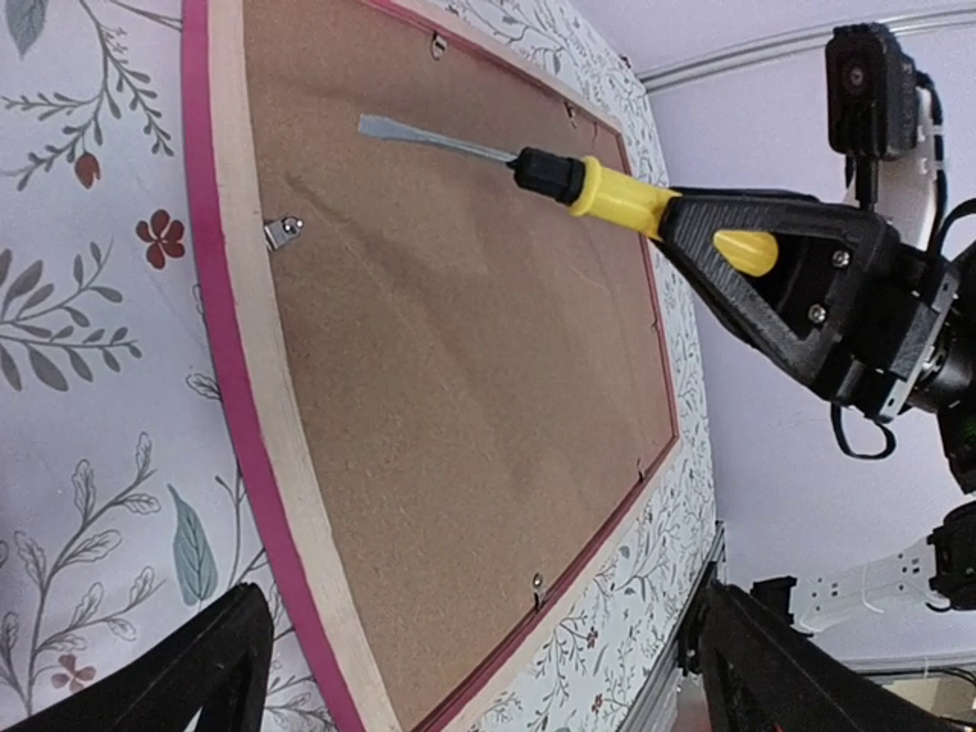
Should the gripper move to the right or to the left in order to line up with the screwdriver at (598, 191)?

right

If the robot picked up the screwdriver at (598, 191), which horizontal direction would it need to carry it to reach the pink strip at (199, 133)?

left

In the camera view, which horizontal direction from the small metal clip at (282, 229) is the gripper in?

right

